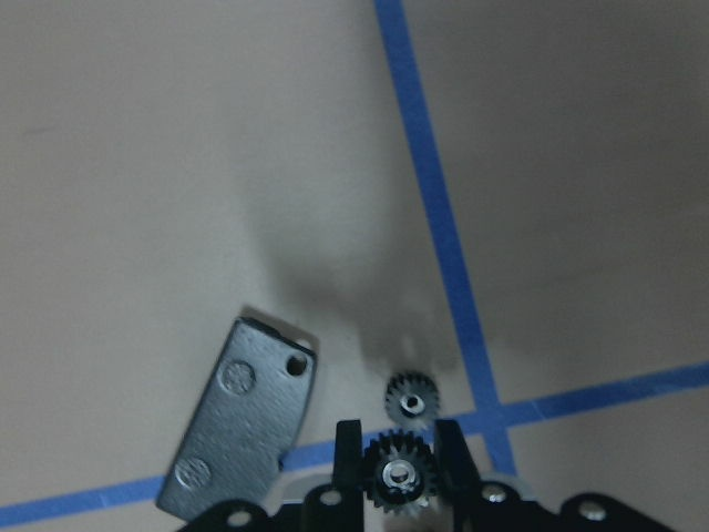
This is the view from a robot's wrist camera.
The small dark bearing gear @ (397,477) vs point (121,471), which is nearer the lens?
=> The small dark bearing gear @ (397,477), it seems.
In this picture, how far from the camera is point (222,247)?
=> Looks like 8.4 inches.
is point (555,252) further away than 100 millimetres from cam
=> yep
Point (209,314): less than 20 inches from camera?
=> yep
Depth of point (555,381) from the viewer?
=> It's 8.5 inches away.
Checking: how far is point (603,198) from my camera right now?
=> It's 7.9 inches away.
